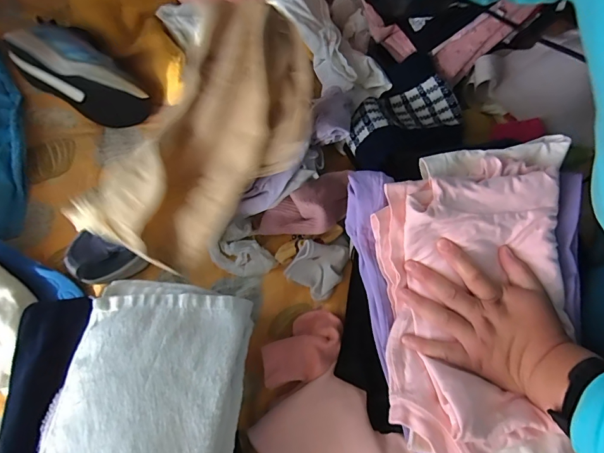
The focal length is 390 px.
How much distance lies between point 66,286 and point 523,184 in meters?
0.549

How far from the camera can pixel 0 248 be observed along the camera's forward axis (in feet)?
1.682

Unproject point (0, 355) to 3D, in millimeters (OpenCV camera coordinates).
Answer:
(-343, 149, 477)

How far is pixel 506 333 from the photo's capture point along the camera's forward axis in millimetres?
351

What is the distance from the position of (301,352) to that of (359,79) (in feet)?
1.201

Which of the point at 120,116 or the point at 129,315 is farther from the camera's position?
the point at 120,116

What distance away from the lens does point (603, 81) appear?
21.5 centimetres

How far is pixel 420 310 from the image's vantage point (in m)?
0.376

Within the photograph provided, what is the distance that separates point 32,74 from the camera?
594 millimetres

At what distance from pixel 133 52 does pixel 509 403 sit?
0.669 metres

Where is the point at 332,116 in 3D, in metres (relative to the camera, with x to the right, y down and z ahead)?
(0.038, -0.132, 0.462)

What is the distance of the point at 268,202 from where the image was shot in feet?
1.578

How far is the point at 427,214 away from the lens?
0.340 m

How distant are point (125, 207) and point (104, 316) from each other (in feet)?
0.384

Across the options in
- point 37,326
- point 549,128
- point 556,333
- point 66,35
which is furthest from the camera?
point 66,35

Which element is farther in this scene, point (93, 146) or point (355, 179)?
point (93, 146)

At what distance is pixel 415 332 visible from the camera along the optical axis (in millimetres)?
380

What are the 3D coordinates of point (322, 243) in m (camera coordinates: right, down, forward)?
(0.027, 0.021, 0.485)

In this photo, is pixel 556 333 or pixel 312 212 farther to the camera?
pixel 312 212

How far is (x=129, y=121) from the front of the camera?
0.634 metres

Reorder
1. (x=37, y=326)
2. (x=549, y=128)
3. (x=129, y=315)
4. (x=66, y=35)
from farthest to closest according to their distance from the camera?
(x=66, y=35) → (x=549, y=128) → (x=37, y=326) → (x=129, y=315)

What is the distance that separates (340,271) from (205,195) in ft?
0.609

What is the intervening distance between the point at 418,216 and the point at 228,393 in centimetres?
23.4
